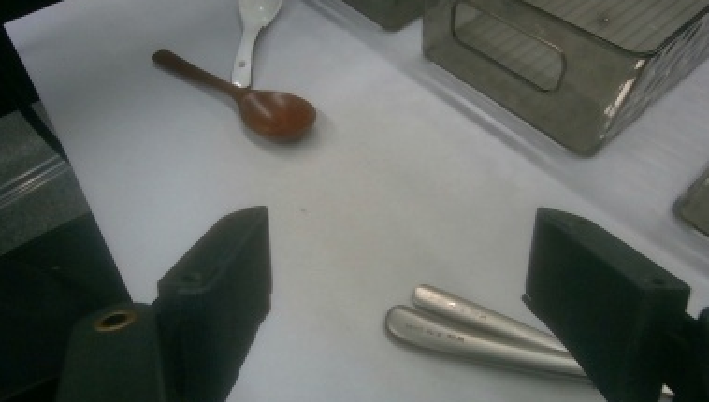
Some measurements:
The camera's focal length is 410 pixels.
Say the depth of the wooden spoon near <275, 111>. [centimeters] 27.8 centimeters.
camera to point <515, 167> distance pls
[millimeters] It's roughly 251 millimeters from the lens.
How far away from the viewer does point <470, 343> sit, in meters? Roughly 0.190 meters from the viewpoint.
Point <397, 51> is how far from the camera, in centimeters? About 32.5 centimeters.
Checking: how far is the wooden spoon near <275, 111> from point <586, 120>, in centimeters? Around 19.2 centimeters.
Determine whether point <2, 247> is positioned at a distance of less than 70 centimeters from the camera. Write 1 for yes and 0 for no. 0
